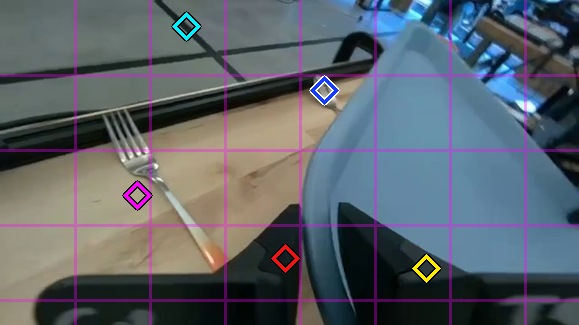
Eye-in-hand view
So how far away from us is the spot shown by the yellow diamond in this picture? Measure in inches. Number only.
2.4
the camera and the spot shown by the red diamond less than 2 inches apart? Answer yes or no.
No.
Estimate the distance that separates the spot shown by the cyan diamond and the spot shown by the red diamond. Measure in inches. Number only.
99.9
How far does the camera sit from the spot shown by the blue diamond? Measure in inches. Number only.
17.5
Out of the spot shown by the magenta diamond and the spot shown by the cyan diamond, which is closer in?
spot shown by the magenta diamond
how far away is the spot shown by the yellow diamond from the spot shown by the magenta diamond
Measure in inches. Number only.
9.9
